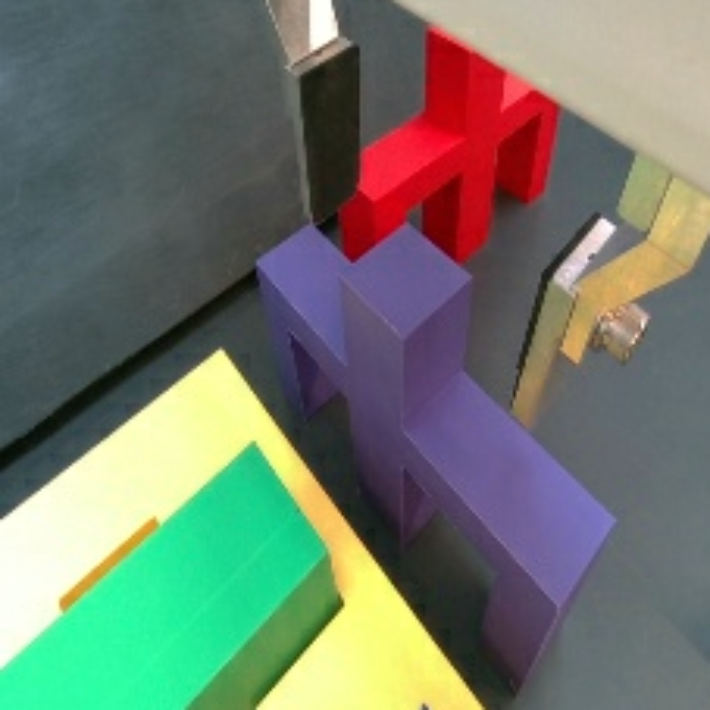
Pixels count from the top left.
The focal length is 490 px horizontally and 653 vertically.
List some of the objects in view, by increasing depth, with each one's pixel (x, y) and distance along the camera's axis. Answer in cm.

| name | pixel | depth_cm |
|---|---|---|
| purple block | [386, 333] | 14.6 |
| red block | [480, 129] | 26.0 |

